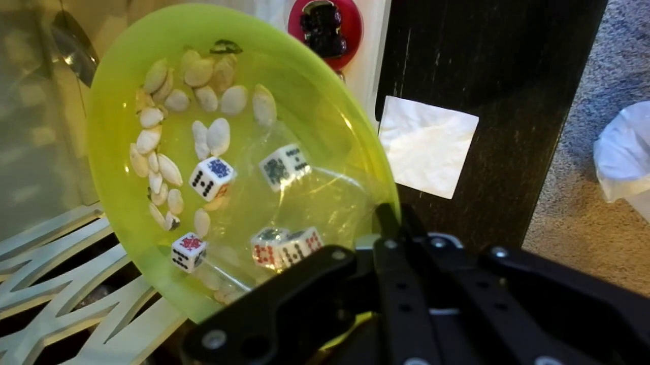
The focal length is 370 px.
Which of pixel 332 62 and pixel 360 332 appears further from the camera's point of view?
pixel 332 62

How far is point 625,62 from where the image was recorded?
0.88 meters

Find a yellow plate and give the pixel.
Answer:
[315,96]

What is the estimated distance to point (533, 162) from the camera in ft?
2.06

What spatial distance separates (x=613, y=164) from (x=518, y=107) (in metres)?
0.40

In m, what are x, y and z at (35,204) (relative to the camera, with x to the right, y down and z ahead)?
(-0.320, 0.021, 0.408)

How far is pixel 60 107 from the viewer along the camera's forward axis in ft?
1.33

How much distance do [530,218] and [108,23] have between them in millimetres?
694

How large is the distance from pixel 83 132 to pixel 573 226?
113.2 cm

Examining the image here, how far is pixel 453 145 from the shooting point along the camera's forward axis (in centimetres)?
66.7

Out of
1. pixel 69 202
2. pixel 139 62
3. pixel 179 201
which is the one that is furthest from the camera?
pixel 69 202

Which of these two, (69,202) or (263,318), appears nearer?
(263,318)

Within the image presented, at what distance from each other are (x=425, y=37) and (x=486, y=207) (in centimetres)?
32.2

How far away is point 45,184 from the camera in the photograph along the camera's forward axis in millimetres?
413

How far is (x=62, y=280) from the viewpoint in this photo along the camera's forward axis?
34.6 cm

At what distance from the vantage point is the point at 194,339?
85mm

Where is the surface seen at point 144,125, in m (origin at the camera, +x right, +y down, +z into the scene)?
(-0.108, -0.035, 0.220)

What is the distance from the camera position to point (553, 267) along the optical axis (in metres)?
0.11
